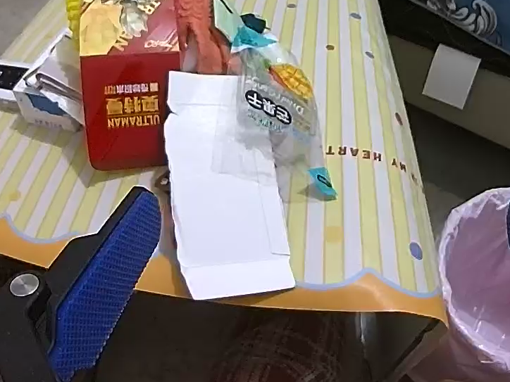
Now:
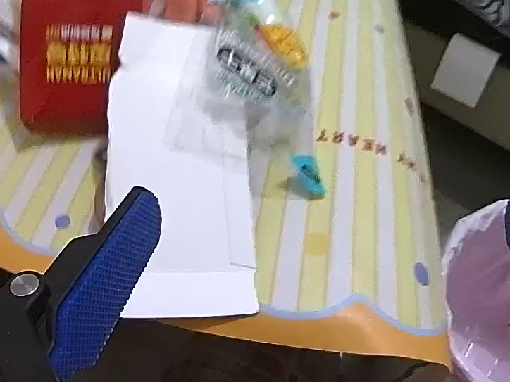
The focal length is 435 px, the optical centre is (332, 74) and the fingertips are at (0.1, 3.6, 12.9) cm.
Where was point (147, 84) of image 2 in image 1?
[193, 125]
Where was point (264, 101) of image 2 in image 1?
[283, 129]
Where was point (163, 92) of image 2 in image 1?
[205, 130]
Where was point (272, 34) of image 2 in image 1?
[282, 72]
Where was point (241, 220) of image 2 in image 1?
[275, 220]
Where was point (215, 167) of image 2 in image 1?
[252, 182]
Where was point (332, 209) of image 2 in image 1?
[342, 207]
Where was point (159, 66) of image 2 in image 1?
[200, 109]
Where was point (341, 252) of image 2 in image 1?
[352, 239]
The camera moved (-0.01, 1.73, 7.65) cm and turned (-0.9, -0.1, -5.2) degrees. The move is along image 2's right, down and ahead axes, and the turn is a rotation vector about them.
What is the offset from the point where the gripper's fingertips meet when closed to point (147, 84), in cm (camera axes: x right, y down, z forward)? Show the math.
Match in image 1: (193, 125)
Lens distortion: too large to triangulate
Depth by eye ≈ 22.6 cm
Right of the camera ≈ -10.3 cm
Down from the camera ≈ 0.6 cm
From the fingertips = (right, down, depth) - fingertips = (-10.3, 0.6, 22.6) - (0.1, 3.6, 12.9) = (-10.4, -3.0, 9.7) cm
Between the fingers? no
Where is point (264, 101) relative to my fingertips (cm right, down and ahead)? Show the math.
Match in image 1: (283, 129)
Lens distortion: small
Without the rotation = (283, 129) rotated by (0.9, 0.1, 5.2) degrees = (279, 117)
Disparity in y = 117 - 101 = 16 px
Pixels from centre = 117 - 74 = 43 px
Depth = (focal length · move down - pixels from centre · move ahead) / disparity = (435 · 1.73 - 43 · 7.65) / 16 = (752.55 - 328.95) / 16 = 423.6 / 16 = 26.5 cm
Right of the camera = (x - centre x) · depth / focal length = (264 - 332) · 26.5 / 435 = -4.1 cm
Down from the camera = (y - centre y) · depth / focal length = (101 - 74) · 26.5 / 435 = 1.6 cm
From the fingertips = (right, down, depth) - fingertips = (-4.1, 1.6, 26.5) - (0.1, 3.6, 12.9) = (-4.2, -2.0, 13.6) cm
Between the fingers? no
